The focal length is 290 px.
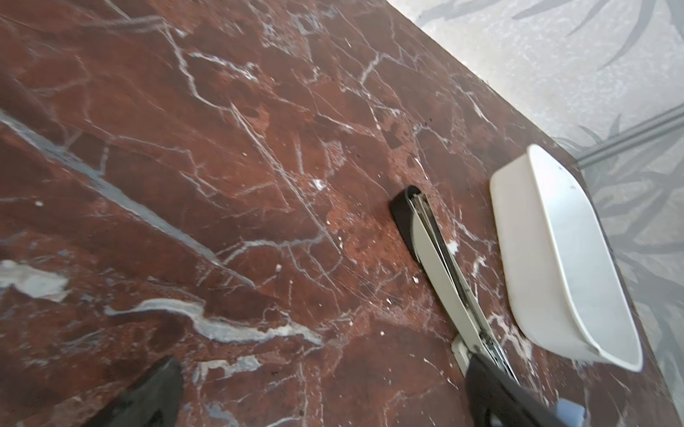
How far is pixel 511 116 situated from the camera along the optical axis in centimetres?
60.6

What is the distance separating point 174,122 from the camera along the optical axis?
19.2cm

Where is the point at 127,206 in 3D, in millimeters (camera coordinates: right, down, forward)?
(-124, -4, 159)

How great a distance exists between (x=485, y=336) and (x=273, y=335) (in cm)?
19.1

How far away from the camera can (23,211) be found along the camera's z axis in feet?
0.433

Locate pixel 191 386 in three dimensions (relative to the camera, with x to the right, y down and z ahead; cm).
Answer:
(-8.0, 8.5, 15.0)

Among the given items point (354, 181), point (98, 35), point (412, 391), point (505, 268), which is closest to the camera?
point (98, 35)

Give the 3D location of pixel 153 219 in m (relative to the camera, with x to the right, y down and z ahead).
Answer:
(-0.112, 0.003, 0.165)

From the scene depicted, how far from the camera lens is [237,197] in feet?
0.658

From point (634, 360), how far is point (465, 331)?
0.237 meters

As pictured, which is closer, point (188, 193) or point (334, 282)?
point (188, 193)

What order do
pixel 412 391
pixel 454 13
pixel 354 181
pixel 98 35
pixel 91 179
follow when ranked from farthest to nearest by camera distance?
1. pixel 454 13
2. pixel 354 181
3. pixel 412 391
4. pixel 98 35
5. pixel 91 179

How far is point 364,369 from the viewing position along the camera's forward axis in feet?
0.706

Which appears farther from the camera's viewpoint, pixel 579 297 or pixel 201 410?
pixel 579 297

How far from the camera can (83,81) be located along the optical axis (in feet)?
0.546

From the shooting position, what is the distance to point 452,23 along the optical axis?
53.2 cm

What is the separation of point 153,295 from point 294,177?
0.125 metres

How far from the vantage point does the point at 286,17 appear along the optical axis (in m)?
0.302

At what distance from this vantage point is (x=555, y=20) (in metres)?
0.533

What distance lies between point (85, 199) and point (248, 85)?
0.476 ft

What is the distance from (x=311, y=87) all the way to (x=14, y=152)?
221 mm

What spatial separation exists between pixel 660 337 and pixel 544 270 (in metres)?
0.566

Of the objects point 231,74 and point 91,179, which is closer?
point 91,179
